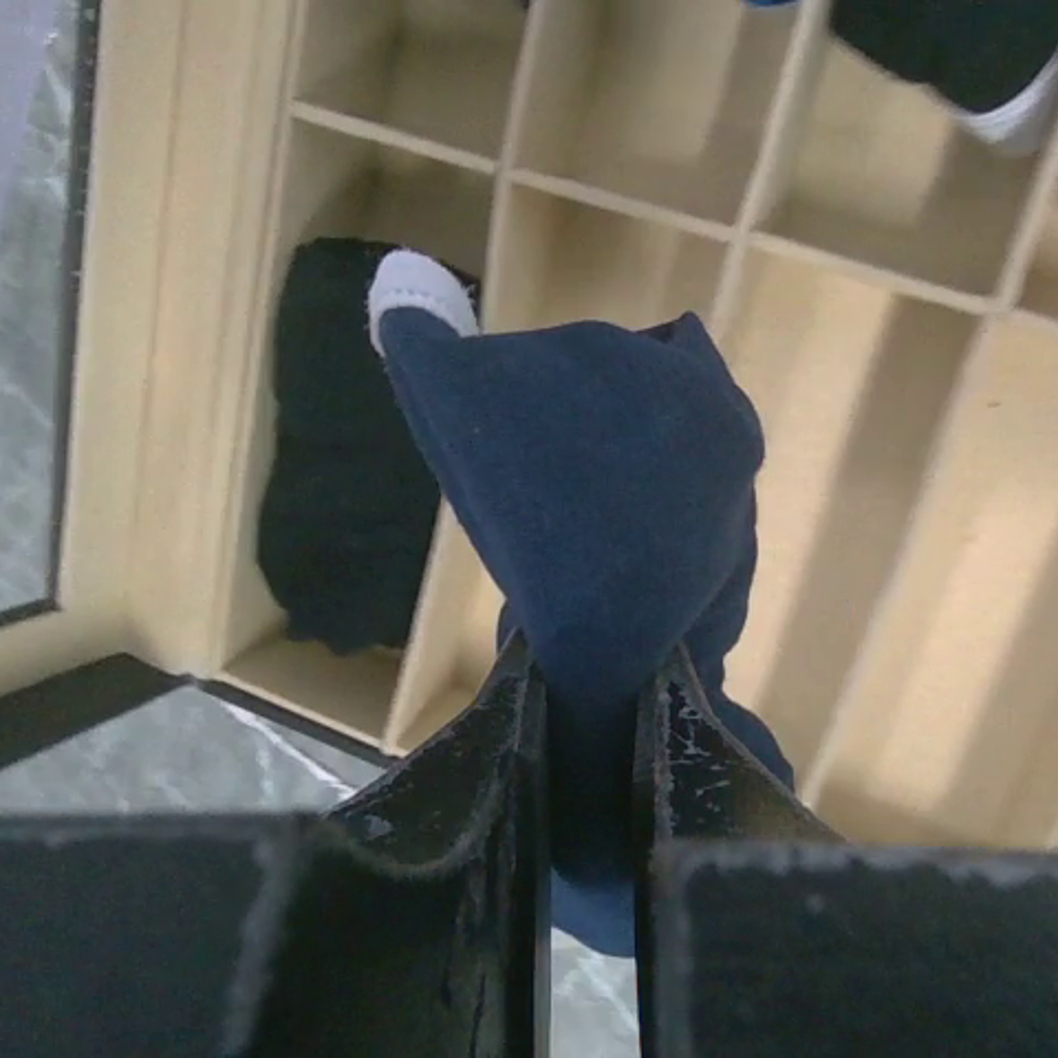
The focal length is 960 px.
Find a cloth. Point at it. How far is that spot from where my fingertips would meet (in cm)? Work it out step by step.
Where the fingertips would meet: pixel (610, 647), depth ≈ 14.9 cm
Cloth: pixel (351, 494), depth ≈ 25.0 cm
Ahead = object depth − fingertip depth = 25.0 − 14.9 = 10.1 cm
Right of the fingertips ≈ -7.2 cm
Down from the fingertips ≈ -2.8 cm
Total distance = √(ahead² + right² + down²) = √(10.1² + (-7.2)² + (-2.8)²) = 12.7 cm
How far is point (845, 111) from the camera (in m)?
0.237
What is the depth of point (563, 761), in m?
0.097
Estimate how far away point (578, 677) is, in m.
0.114
